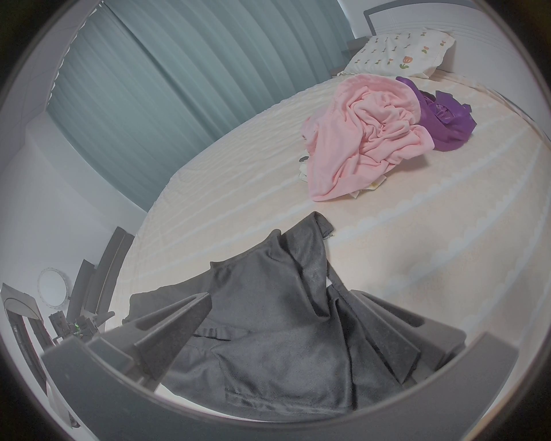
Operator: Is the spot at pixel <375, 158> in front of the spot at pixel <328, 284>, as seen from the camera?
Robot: No.
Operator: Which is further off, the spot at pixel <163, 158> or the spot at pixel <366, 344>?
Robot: The spot at pixel <163, 158>.
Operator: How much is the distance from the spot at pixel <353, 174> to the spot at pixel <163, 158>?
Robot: 1939 millimetres.
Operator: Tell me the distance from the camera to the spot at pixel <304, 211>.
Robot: 227 millimetres.
